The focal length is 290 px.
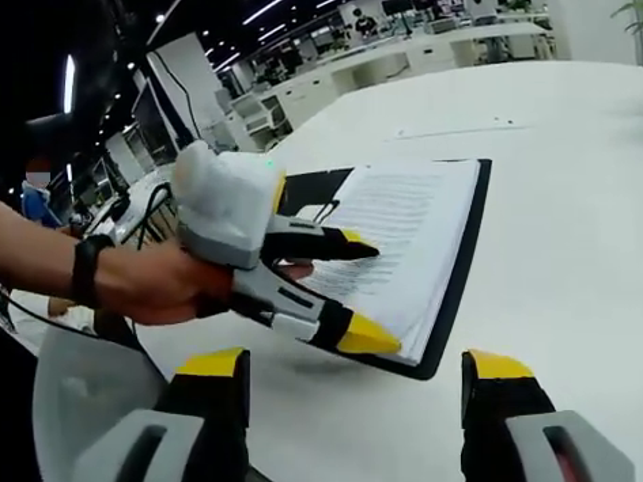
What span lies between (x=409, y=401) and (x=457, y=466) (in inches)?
2.60

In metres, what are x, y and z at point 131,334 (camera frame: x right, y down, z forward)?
(-0.390, 0.191, 0.468)

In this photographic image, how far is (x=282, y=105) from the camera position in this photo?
285.4 centimetres

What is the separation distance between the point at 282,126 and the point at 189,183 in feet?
11.32

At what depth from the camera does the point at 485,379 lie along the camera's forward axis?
7.2 centimetres

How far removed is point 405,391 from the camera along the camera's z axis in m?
0.19

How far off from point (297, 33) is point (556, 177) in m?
6.07

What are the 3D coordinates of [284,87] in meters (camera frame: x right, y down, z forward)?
(-0.420, -1.616, 2.721)

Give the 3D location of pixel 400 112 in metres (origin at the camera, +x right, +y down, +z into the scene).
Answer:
(0.199, -0.334, 0.669)

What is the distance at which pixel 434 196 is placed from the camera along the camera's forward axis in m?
0.34

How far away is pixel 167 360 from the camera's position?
1.130 feet

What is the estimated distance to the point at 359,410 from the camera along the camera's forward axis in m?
0.20

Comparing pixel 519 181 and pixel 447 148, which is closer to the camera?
pixel 519 181

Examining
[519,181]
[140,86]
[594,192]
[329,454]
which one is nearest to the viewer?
[329,454]

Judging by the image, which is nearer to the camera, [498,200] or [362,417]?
[362,417]

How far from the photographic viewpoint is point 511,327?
0.18 m

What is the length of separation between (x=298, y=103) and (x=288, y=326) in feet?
9.64

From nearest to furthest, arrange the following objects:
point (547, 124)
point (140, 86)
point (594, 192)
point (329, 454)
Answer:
point (329, 454) < point (594, 192) < point (547, 124) < point (140, 86)

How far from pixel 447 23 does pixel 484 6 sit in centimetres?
77.8

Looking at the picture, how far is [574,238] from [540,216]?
0.05 meters

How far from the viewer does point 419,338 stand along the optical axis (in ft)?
0.70

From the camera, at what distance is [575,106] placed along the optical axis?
1.158 feet

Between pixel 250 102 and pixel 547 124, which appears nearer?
pixel 547 124
